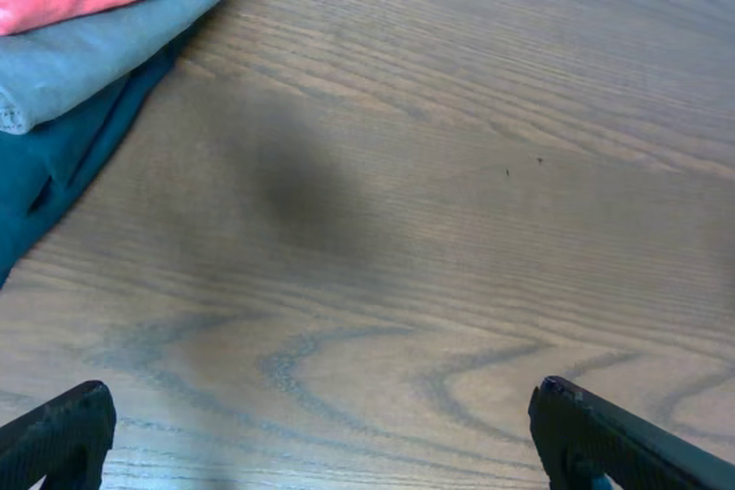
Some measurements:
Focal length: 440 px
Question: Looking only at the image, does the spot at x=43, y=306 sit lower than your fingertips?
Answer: No.

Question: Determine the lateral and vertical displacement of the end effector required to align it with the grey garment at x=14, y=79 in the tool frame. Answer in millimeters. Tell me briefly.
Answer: You'd move 146 millimeters left and 52 millimeters up.

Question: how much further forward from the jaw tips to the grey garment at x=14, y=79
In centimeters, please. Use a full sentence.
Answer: The approach-axis offset between the TCP and the grey garment at x=14, y=79 is 14.9 centimeters.

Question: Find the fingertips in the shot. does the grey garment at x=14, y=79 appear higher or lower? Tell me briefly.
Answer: The grey garment at x=14, y=79 is higher in the shot.

